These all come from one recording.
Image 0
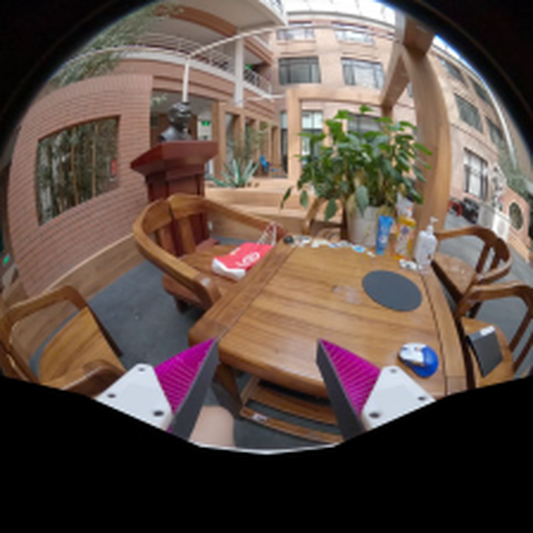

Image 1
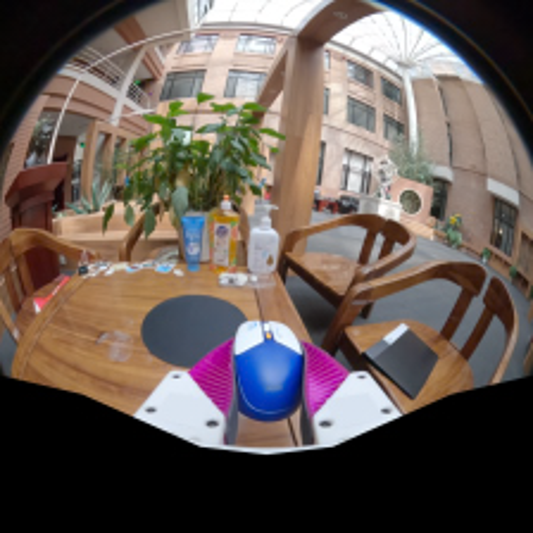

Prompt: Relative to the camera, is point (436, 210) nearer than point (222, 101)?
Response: no

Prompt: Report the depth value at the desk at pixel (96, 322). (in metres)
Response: 0.307 m

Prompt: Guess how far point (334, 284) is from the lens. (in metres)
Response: 0.977 m

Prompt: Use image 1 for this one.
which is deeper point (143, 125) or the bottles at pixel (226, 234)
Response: point (143, 125)

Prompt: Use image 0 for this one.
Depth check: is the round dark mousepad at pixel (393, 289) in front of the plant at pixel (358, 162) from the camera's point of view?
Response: yes

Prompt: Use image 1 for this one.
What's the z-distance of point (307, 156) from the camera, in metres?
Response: 1.492 m

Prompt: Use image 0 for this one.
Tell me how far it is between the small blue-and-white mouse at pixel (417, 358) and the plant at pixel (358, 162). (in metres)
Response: 1.039 m

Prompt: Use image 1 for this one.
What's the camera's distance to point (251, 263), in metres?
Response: 0.606 m

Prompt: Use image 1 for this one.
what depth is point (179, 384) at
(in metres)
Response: 0.089 m

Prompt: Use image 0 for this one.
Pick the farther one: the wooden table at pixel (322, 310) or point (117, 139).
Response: point (117, 139)

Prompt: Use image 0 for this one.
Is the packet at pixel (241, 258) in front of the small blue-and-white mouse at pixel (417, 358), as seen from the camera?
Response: no

